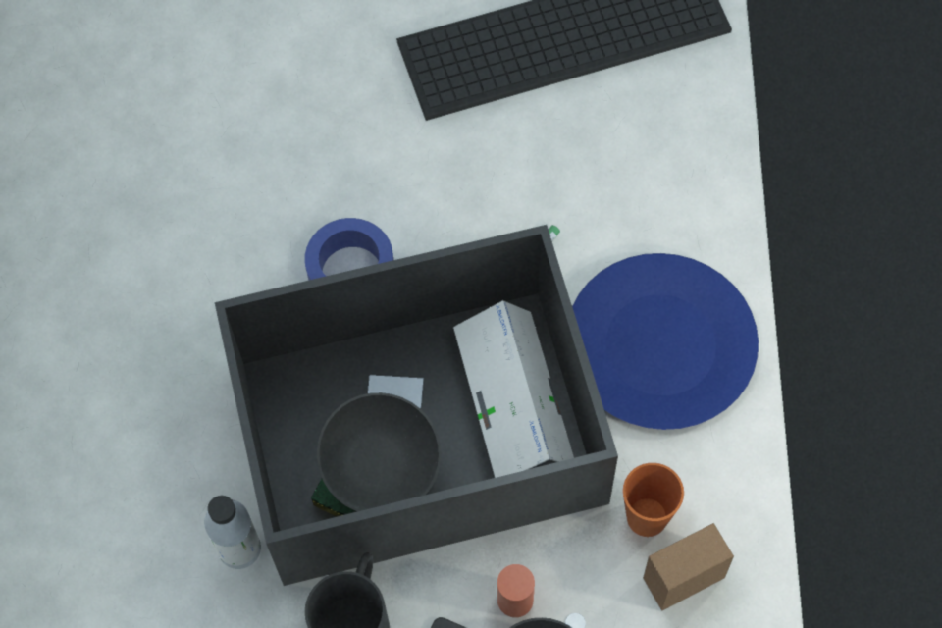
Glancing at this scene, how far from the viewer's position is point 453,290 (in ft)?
7.067

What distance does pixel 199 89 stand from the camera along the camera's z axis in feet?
7.745

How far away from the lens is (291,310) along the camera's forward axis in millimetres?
2089

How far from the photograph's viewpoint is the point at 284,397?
2171mm

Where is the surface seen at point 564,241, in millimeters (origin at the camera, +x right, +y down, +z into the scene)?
(120, -93, 2258)

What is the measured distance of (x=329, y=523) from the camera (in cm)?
192.9

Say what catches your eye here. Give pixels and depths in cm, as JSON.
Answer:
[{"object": "keyboard", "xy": [546, 46], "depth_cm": 236.1}]

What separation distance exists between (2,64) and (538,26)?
0.727 m

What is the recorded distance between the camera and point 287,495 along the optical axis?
2.119 metres

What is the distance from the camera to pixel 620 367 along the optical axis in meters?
2.180

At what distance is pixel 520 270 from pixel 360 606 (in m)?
0.448

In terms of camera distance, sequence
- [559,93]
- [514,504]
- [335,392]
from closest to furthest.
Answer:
1. [514,504]
2. [335,392]
3. [559,93]

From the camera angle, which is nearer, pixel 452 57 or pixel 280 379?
pixel 280 379

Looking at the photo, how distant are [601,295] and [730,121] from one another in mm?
316

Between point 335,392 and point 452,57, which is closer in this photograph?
point 335,392

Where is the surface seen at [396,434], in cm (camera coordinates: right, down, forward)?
(-8.9, 14.4, 210.9)

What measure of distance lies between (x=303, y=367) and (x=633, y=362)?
409mm

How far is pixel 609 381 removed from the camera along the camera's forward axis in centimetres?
216.7
